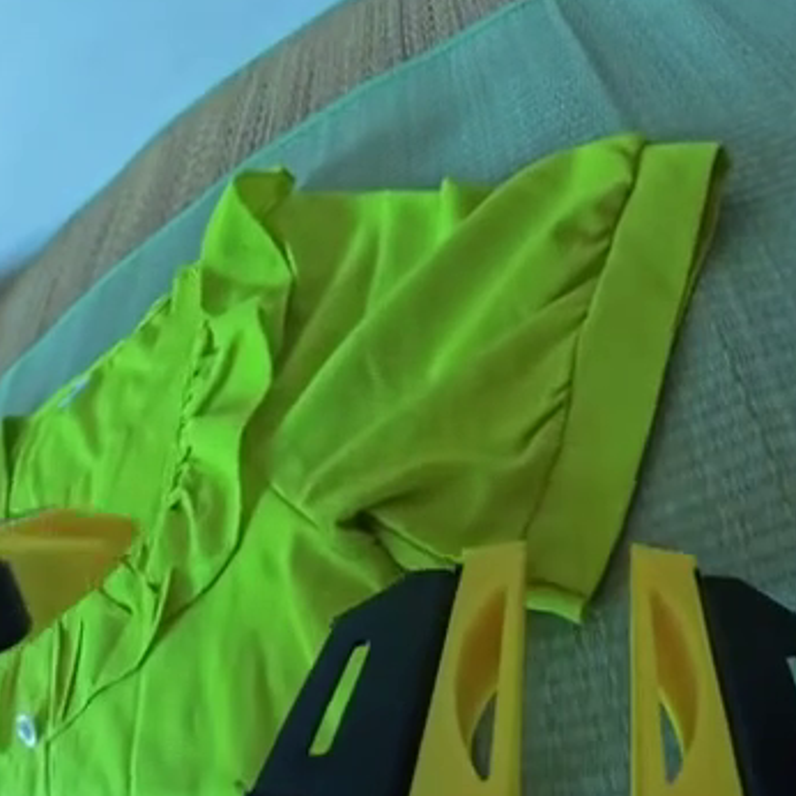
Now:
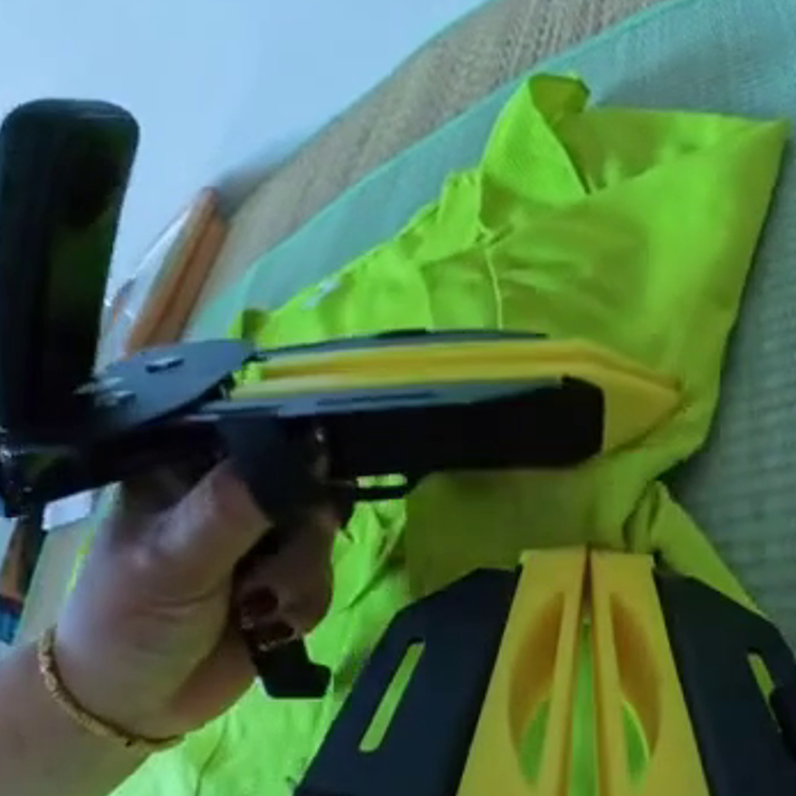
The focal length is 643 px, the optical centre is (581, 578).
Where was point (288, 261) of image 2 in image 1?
[41, 363]
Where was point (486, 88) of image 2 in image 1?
[210, 178]
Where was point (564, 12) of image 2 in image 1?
[278, 99]
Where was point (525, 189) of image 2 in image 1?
[241, 277]
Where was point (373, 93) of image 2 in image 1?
[110, 186]
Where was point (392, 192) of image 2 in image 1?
[131, 287]
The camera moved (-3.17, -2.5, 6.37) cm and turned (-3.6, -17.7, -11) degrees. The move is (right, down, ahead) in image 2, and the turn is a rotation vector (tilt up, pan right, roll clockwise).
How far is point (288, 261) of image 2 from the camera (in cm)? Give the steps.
Same point in image 1: (41, 363)
Lens distortion: too large to triangulate
Depth: about 66.5 cm
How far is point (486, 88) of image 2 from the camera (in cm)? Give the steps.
Same point in image 1: (210, 178)
Lens distortion: too large to triangulate
Depth: about 53.2 cm
